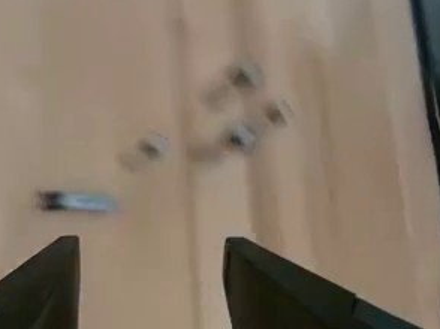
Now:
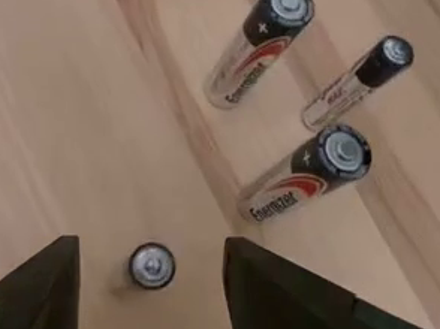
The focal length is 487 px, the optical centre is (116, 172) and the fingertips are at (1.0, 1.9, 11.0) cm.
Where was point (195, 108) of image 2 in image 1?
[188, 100]
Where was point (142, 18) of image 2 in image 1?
[184, 46]
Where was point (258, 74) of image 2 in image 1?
[226, 94]
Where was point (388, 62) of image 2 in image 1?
[279, 113]
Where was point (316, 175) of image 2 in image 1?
[232, 142]
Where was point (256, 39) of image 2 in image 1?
[233, 80]
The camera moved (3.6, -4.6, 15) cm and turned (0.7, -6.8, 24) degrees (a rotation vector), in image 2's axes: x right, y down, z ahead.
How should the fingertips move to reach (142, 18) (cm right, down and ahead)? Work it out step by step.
Same point in image 1: (184, 46)
Lens distortion: small
With the camera's turn undone = (184, 46) rotated by (-0.7, 6.8, -24) degrees = (185, 21)
Parallax in x = 185 − 142 = 43 px
Pixels from centre = 185 − 116 = 69 px
Depth = (focal length × move right − pixels from centre × move ahead) / parallax = (487 × 3.6 − 69 × 15) / 43 = (1753.2 − 1035) / 43 = 718.2 / 43 = 16.7 cm
Right of the camera = (x − centre x) × depth / focal length = (142 − 116) × 16.7 / 487 = 0.9 cm
Down from the camera = (y − centre y) × depth / focal length = (18 − 172) × 16.7 / 487 = -5.3 cm
Offset = (right, down, depth) − fingertips = (0.9, -5.3, 16.7) − (1.0, 1.9, 11.0) = (-0.1, -7.2, 5.7) cm
Between the fingers? no
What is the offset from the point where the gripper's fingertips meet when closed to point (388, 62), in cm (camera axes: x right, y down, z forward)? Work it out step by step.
Same point in image 1: (279, 113)
Lens distortion: small
With the camera's turn undone = (279, 113) rotated by (-0.7, 6.8, -24) degrees = (305, 40)
Parallax in x = 305 − 388 = -83 px
Pixels from centre = 305 − 116 = 189 px
Depth = (focal length × move right − pixels from centre × move ahead) / parallax = (487 × 3.6 − 189 × 15) / (-83) = (1753.2 − 2835) / (-83) = -1081.8 / (-83) = 13.0 cm
Right of the camera = (x − centre x) × depth / focal length = (388 − 116) × 13.0 / 487 = 7.3 cm
Down from the camera = (y − centre y) × depth / focal length = (62 − 172) × 13.0 / 487 = -2.9 cm
Offset = (right, down, depth) − fingertips = (7.3, -2.9, 13.0) − (1.0, 1.9, 11.0) = (6.3, -4.8, 2.0) cm
Between the fingers? no
